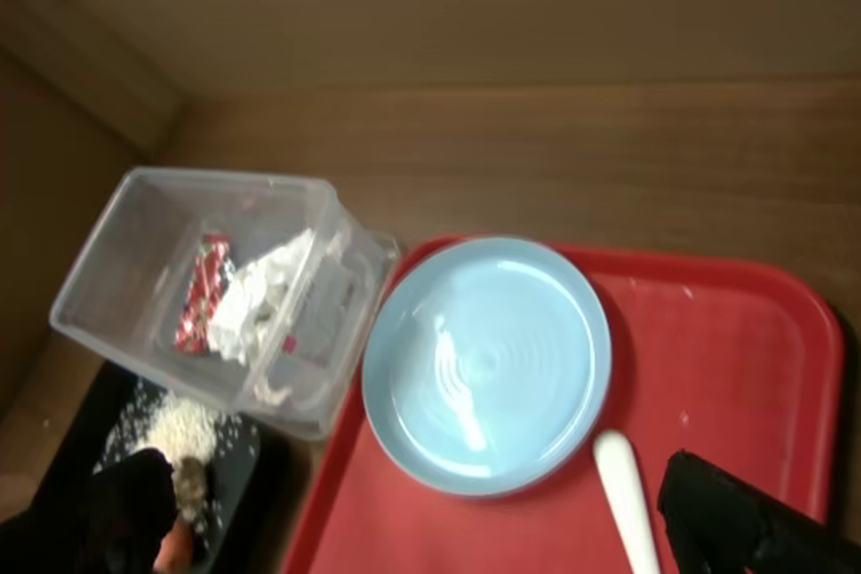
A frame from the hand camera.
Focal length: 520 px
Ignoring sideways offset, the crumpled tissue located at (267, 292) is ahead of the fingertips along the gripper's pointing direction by 352 mm.
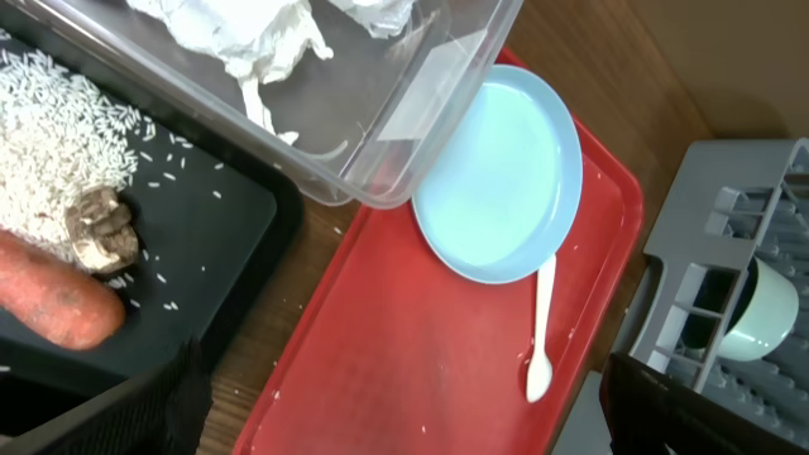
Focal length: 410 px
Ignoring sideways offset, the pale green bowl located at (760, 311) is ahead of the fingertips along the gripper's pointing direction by 236 mm.
